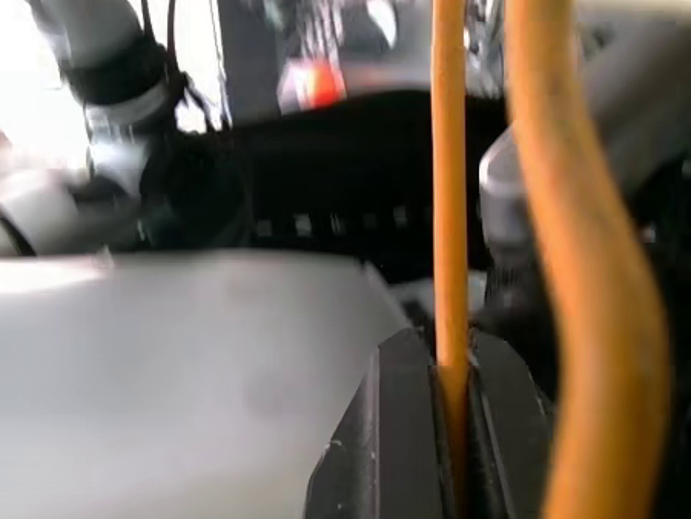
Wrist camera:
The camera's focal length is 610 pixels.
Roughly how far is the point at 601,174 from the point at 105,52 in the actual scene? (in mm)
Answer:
It's about 336 mm.
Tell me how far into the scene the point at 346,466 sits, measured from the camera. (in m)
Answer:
Close to 0.066 m.
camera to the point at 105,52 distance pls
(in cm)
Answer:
It's roughly 34.1 cm from the lens.
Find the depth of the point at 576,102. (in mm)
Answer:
Its depth is about 60 mm.
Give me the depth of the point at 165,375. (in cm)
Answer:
The depth is 22.3 cm.
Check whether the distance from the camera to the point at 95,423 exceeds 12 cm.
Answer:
Yes.
